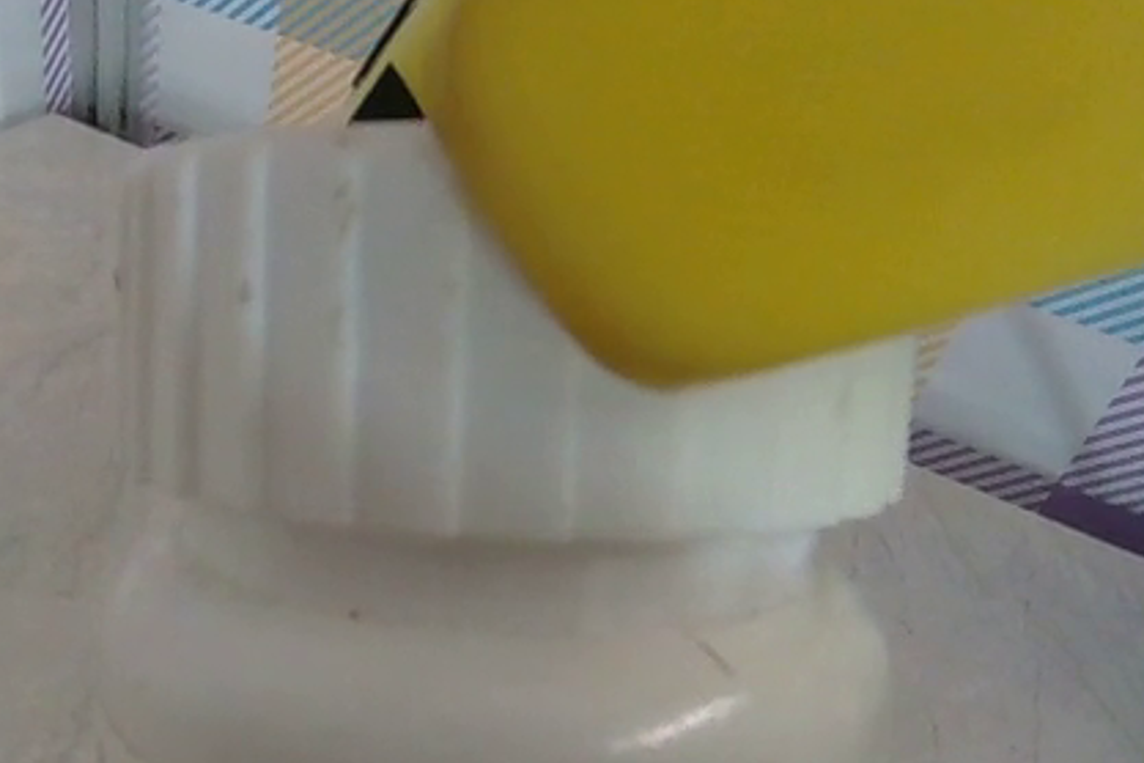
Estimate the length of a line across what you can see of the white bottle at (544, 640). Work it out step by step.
True size ≈ 4.2 cm
Edge pixels: (107, 615), (882, 661)
Apparent size = sqrt((882 - 107)^2 + (661 - 615)^2) = 776 px
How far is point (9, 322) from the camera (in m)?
0.50
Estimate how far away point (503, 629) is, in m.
0.05
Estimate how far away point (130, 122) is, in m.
0.74
